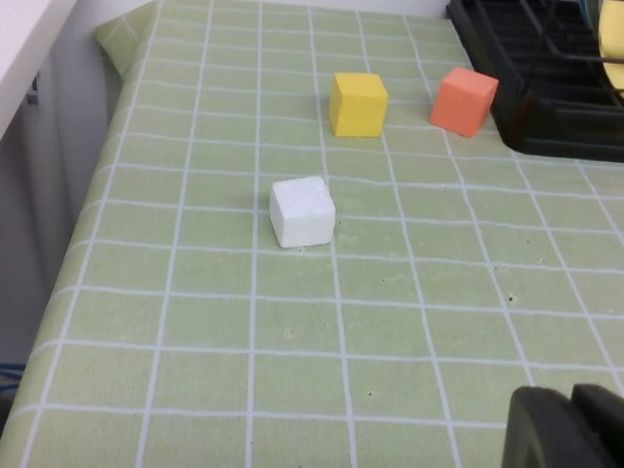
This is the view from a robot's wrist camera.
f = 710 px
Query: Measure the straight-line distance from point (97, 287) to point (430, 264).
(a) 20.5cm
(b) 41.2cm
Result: a
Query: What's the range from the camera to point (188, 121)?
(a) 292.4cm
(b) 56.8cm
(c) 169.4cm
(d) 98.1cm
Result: b
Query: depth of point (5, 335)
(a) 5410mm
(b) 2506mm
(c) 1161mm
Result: c
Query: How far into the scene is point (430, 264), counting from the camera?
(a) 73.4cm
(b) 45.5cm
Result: b
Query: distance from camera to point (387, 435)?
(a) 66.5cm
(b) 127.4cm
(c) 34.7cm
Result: c
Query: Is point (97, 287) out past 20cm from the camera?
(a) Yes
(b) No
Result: a
